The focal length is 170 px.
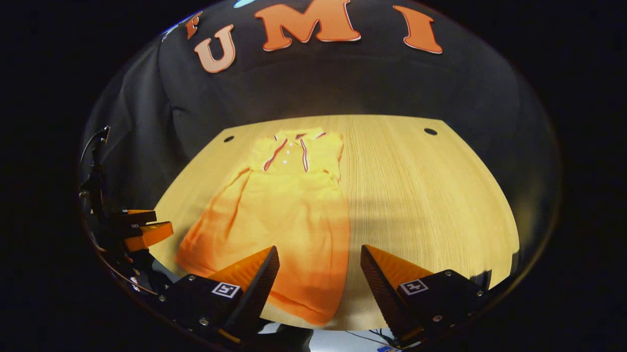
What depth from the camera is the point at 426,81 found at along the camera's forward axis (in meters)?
0.376

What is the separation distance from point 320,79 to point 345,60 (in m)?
0.118

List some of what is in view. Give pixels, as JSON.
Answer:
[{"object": "shirt", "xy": [288, 207]}]

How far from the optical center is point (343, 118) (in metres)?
0.551

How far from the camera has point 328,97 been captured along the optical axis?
21.12 inches

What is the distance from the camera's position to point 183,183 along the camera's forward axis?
38.2 centimetres

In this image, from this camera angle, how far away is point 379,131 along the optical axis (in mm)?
436

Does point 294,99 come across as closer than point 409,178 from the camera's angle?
No

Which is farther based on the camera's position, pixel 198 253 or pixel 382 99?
pixel 382 99

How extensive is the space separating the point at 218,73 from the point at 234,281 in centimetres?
80.8

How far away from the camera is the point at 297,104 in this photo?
0.583 m

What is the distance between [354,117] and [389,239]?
19.83 inches

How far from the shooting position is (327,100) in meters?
0.546

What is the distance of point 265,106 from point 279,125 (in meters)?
0.134

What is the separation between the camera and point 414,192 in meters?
0.240

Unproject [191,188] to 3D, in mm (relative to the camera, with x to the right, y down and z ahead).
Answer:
(-332, 35, 352)

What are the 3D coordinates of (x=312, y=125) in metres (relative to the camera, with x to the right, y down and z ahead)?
(-0.004, -0.198, 0.539)

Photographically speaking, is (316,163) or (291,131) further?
(291,131)
